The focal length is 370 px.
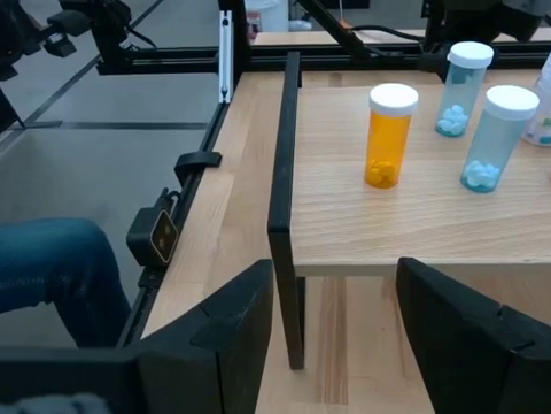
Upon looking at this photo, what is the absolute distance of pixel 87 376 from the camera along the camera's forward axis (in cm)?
3.6

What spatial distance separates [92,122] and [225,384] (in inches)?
94.49

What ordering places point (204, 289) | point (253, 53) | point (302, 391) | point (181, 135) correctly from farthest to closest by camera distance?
point (181, 135), point (253, 53), point (204, 289), point (302, 391)

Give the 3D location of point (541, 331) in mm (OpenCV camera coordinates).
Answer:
(46, 21, 60)

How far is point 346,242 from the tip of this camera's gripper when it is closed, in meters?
0.103

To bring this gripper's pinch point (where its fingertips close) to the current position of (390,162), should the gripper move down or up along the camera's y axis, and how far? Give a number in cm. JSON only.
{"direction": "up", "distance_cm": 4.6}

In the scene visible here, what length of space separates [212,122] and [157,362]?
0.561 m

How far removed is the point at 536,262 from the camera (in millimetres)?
187

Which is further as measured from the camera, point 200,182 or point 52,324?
point 52,324

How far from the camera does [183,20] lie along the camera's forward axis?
9.851ft

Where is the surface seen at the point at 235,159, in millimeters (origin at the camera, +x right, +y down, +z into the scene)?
(-52, -64, 507)

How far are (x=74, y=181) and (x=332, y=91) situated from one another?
5.808 feet

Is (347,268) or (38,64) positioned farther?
(38,64)

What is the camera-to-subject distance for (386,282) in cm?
35.2

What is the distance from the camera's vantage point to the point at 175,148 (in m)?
1.908

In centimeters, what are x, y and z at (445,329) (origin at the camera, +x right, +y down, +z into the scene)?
(3.6, 2.6, 7.5)

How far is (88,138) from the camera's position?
2.055m

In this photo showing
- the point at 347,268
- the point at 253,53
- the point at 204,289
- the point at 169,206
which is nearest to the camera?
the point at 347,268

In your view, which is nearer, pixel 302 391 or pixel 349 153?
pixel 349 153

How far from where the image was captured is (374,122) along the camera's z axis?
208 millimetres

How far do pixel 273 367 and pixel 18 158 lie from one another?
215.6cm

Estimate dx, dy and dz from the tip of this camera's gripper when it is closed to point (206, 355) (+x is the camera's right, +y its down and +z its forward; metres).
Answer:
(-0.028, 0.003, -0.052)

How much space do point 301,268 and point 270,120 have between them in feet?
1.327

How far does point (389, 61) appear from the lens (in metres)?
0.633

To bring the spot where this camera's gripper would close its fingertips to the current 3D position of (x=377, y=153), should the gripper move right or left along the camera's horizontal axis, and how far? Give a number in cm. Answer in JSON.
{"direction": "right", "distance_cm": 4.4}

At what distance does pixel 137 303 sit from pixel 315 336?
0.572 feet

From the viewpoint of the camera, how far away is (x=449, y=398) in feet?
0.245
